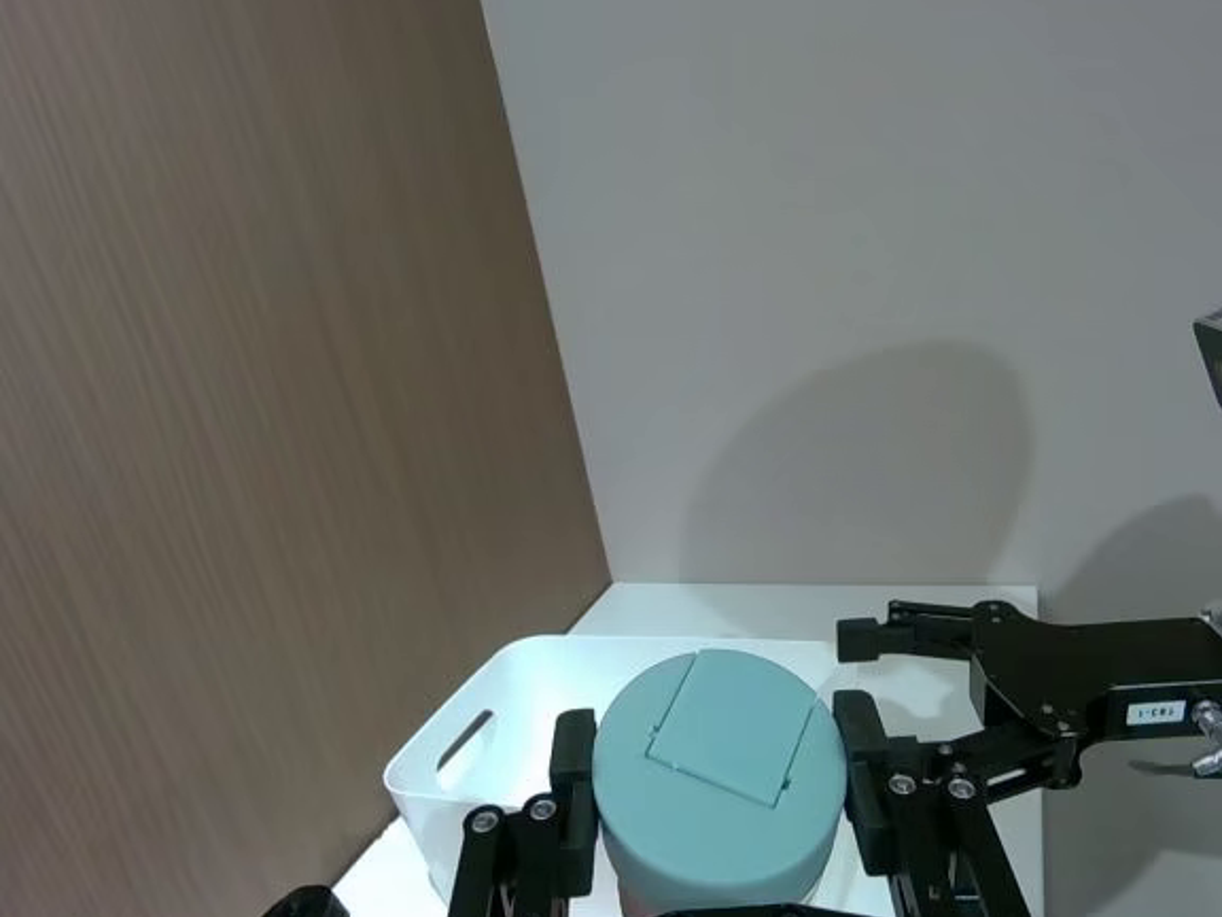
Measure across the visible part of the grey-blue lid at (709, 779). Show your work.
Real size ≈ 4.9 cm
Edge pixels: (594, 794), (843, 763)
Size in pixels = √((843 − 594)² + (794 − 763)²) = 251 px
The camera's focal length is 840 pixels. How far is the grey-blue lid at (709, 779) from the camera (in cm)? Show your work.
Depth = focal length × real size ÷ size in pixels = 840 × 4.9 ÷ 251 = 16.4 cm
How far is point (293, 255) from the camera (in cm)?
61.7
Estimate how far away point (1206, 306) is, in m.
0.702
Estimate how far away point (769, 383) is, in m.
0.860
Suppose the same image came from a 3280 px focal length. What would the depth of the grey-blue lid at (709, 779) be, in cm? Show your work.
Depth = focal length × real size ÷ size in pixels = 3280 × 4.9 ÷ 251 = 64.0 cm
